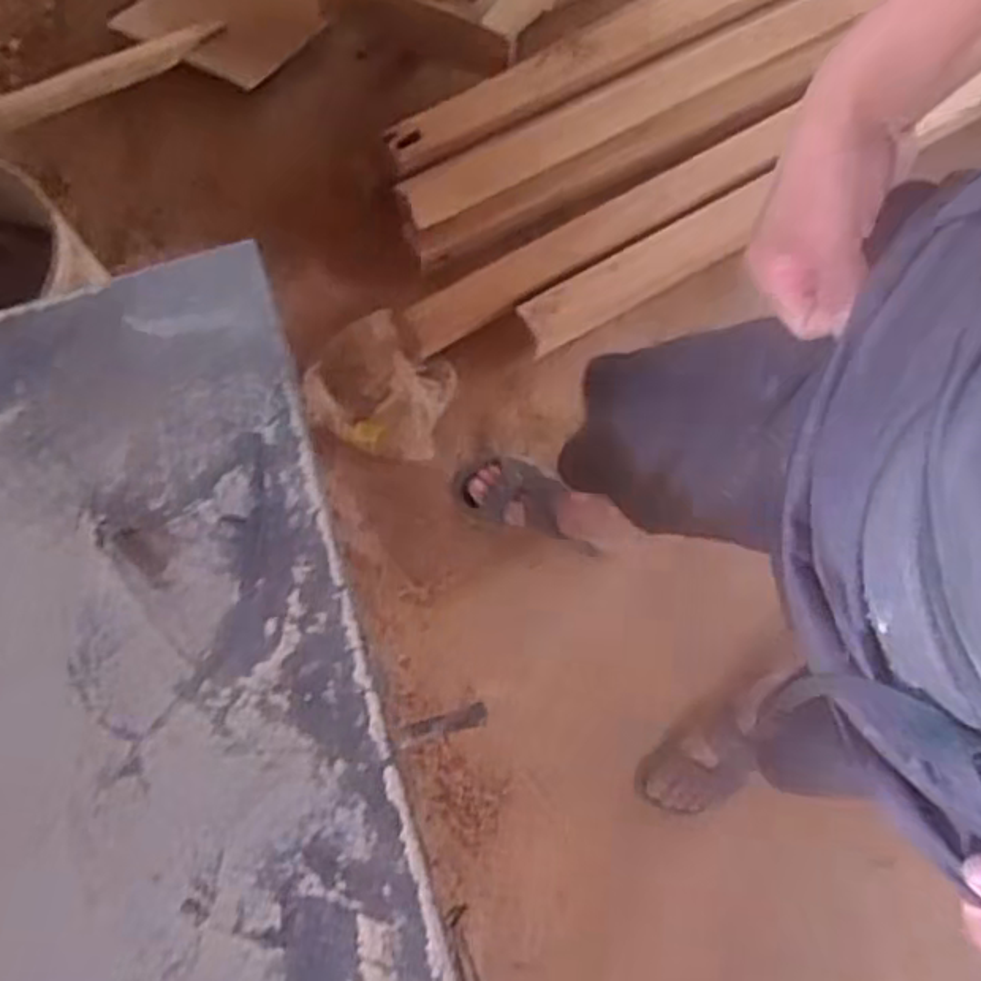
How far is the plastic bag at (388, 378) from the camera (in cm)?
142.6
